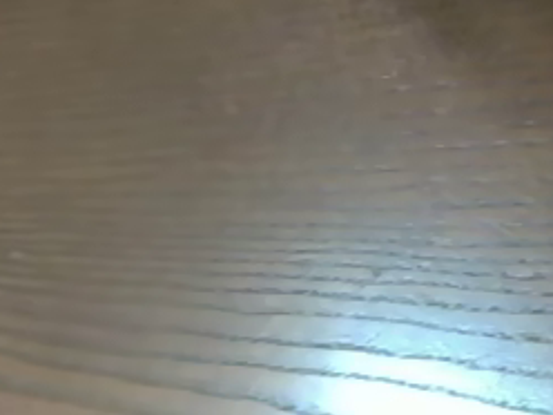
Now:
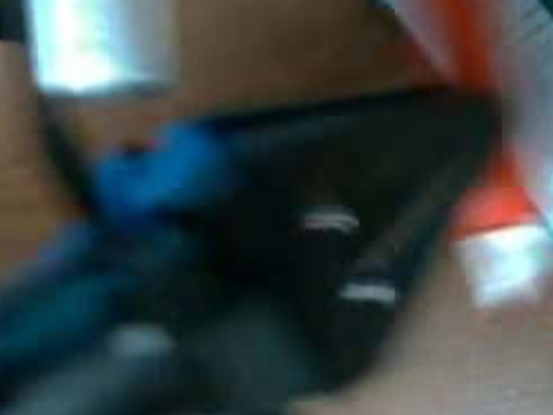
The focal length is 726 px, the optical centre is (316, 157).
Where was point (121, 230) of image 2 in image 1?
moved
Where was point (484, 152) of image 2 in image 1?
moved
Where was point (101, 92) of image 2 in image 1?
moved
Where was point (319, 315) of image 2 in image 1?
moved
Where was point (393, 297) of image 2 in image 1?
moved
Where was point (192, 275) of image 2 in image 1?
moved
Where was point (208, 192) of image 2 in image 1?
moved
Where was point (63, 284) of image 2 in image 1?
moved
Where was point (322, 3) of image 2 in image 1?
out of view
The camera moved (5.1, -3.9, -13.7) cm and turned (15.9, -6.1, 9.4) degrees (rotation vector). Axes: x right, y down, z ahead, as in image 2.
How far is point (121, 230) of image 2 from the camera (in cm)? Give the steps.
Same point in image 1: it moved, so can't triangulate
Depth ≈ 16.9 cm
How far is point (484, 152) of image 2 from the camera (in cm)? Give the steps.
Same point in image 1: it moved, so can't triangulate
Depth ≈ 19.9 cm
